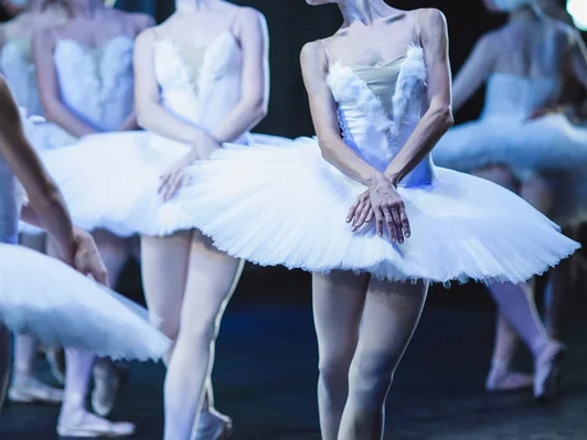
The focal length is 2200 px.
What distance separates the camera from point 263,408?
28.5ft

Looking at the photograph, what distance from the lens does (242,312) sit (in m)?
14.1

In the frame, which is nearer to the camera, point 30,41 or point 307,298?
point 30,41

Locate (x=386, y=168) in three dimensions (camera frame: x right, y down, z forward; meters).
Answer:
(0.23, -0.13, 5.49)

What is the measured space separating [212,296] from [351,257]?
1.40 meters

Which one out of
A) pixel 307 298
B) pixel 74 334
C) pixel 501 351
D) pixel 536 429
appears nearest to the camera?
pixel 74 334

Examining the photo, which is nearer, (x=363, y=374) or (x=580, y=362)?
(x=363, y=374)

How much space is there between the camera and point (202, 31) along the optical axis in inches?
273

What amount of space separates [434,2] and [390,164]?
8.50 meters

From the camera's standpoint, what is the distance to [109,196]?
23.1 feet

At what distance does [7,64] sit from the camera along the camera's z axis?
9275mm

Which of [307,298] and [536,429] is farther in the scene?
[307,298]

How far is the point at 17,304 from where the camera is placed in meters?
3.80

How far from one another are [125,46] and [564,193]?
203 centimetres

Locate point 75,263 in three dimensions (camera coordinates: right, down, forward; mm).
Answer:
(-414, 82, 4189)

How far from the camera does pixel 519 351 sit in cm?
1141

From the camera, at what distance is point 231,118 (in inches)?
265

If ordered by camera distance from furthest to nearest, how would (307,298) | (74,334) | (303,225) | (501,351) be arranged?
1. (307,298)
2. (501,351)
3. (303,225)
4. (74,334)

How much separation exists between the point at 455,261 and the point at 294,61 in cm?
779

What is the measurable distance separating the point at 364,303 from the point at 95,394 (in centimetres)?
297

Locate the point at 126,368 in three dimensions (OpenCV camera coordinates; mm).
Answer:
(-742, 661, 9777)

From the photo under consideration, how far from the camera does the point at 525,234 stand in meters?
5.49

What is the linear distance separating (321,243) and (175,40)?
1.91 meters
